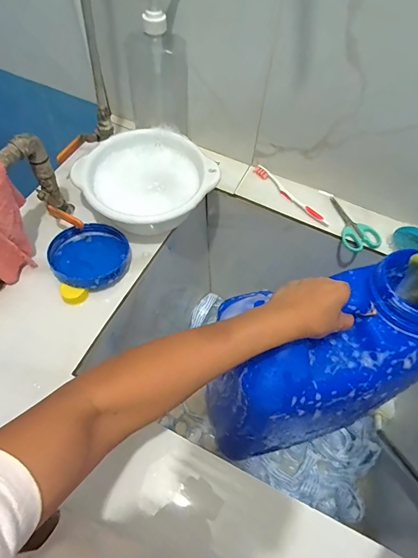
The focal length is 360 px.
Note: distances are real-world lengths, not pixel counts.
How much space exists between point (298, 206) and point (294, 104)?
172mm

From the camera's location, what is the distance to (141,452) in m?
0.453

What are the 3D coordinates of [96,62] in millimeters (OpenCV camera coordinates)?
(-170, -326, 538)

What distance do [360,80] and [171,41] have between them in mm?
296

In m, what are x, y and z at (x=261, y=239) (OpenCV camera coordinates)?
(0.135, -0.104, 0.934)

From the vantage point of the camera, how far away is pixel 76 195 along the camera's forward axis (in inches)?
26.59

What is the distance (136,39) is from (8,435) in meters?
0.570

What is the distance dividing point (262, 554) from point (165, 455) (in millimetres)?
154

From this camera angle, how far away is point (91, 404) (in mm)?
282

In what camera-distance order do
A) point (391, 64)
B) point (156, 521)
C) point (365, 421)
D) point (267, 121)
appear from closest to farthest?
point (156, 521) < point (391, 64) < point (267, 121) < point (365, 421)

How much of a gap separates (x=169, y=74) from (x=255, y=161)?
0.712 ft

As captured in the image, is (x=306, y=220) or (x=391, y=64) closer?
(x=391, y=64)

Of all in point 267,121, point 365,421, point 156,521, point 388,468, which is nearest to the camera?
point 156,521

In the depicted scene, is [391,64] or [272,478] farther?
[272,478]

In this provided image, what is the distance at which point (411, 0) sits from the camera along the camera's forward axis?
425 mm

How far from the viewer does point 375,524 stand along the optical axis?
0.699 meters

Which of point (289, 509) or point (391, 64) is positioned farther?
point (391, 64)

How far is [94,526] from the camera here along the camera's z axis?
1.354 feet

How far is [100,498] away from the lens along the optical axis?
0.425 metres

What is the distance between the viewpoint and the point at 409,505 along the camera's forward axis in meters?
0.643

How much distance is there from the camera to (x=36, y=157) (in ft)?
1.710

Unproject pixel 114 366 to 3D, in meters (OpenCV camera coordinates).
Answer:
(-0.081, 0.074, 0.307)

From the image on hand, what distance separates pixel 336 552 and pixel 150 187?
555mm
